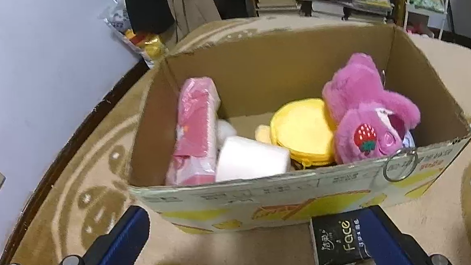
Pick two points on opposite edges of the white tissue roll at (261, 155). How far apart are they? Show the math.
Real size ≈ 5.3 cm
Endpoints: (218, 159), (289, 154)
Apparent size = √((289 - 218)² + (159 - 154)²) = 71 px
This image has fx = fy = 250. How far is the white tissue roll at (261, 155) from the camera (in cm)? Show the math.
Distance = focal length · real size / apparent size = 250 · 5.3 / 71 = 18.7 cm
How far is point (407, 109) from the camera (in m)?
0.162
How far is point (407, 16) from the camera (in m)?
0.846
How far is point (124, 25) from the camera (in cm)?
93.0
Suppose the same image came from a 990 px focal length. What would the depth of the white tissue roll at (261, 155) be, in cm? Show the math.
Distance = focal length · real size / apparent size = 990 · 5.3 / 71 = 73.9 cm
